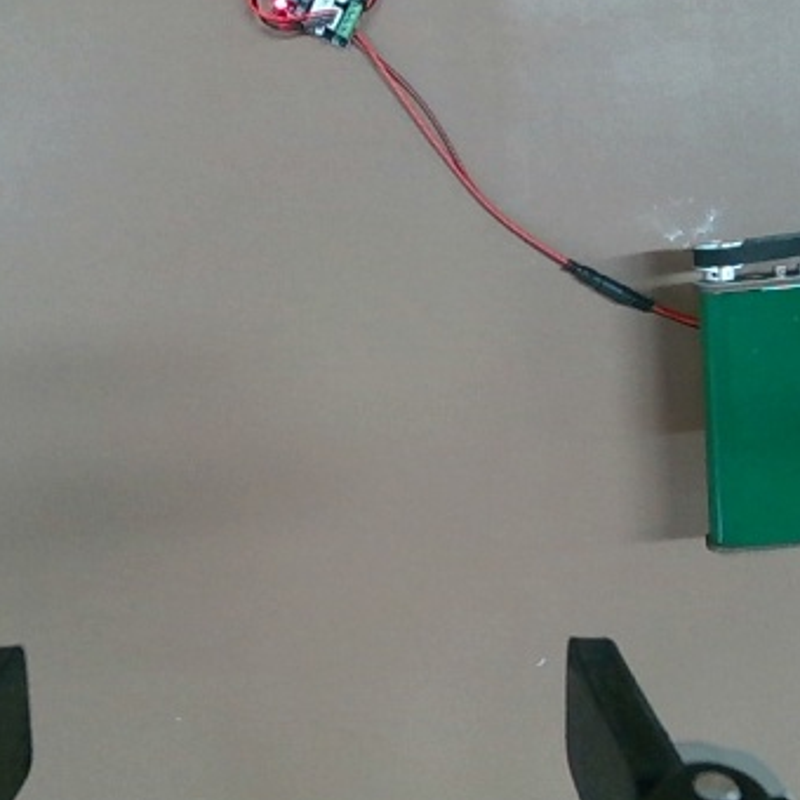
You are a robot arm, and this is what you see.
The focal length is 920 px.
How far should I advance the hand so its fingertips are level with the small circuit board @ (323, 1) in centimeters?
roughly 38.9cm
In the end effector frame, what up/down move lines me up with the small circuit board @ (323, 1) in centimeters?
up 21.5cm
